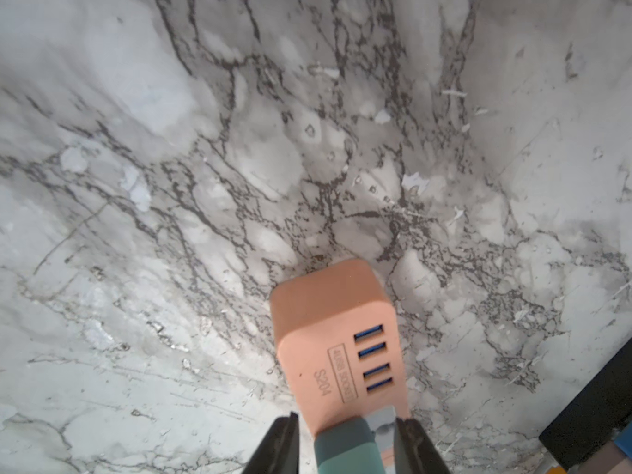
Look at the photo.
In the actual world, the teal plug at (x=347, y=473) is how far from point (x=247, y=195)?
11.2 centimeters
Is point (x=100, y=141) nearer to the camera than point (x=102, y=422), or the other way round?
point (x=100, y=141)
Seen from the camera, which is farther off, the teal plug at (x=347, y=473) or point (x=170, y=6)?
the teal plug at (x=347, y=473)
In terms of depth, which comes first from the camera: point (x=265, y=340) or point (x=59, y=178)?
point (x=59, y=178)
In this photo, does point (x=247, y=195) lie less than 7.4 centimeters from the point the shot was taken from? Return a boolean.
false
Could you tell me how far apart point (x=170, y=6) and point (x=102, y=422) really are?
16.4 centimeters
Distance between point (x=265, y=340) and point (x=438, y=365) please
11.2 centimeters
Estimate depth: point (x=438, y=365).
18.7 centimeters
